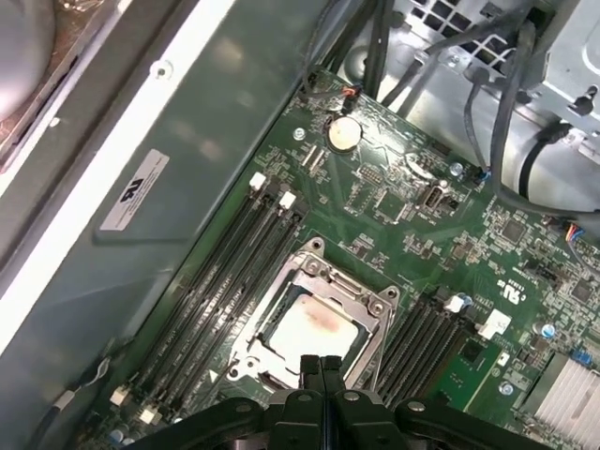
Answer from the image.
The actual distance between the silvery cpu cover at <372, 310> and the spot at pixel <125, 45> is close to 7.4 in.
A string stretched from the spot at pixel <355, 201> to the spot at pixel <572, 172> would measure 6.0 in.
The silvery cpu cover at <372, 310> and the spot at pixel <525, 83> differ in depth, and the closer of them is the spot at pixel <525, 83>.
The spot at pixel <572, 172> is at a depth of 9.8 in.
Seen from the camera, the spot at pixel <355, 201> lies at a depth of 9.1 in.
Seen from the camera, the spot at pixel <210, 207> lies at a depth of 8.8 in.
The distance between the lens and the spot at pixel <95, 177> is 3.2 in.
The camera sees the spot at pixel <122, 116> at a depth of 3.2 in.
